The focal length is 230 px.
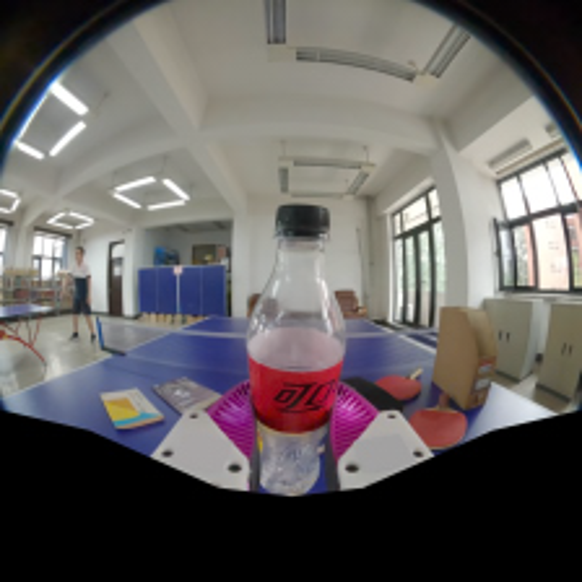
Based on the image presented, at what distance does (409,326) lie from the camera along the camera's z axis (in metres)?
4.715

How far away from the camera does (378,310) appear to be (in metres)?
6.088

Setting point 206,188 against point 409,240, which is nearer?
point 409,240

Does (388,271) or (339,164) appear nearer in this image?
(339,164)

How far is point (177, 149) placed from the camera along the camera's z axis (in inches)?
129.32

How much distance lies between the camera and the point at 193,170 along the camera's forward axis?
422.5 cm

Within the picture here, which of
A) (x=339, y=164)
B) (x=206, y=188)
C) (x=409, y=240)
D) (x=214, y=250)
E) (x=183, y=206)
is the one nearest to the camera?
(x=339, y=164)

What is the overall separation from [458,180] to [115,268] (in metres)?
9.541

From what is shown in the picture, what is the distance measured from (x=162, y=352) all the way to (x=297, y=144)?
13.132 feet

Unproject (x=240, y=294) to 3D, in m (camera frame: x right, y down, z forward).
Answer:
(-1.326, 0.120, 5.811)

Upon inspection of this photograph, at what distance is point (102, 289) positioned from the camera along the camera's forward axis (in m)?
6.211

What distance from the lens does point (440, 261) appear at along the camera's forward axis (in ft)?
11.670

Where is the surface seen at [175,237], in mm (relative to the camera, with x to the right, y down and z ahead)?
(-4660, -2110, 8122)

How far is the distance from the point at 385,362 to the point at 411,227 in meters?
4.690

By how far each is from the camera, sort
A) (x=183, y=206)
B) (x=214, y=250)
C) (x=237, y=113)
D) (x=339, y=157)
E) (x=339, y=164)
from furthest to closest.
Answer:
(x=214, y=250) → (x=183, y=206) → (x=339, y=157) → (x=339, y=164) → (x=237, y=113)

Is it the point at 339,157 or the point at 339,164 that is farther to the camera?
the point at 339,157

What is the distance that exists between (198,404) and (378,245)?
633.2 centimetres

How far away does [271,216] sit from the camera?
6106 mm

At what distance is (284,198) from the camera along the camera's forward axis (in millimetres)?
6081

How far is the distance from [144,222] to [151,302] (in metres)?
2.639

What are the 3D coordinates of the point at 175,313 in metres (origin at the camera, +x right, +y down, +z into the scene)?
(-3.337, 0.656, 5.922)

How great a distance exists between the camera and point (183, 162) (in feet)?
12.487

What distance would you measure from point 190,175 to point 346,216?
4.322 meters
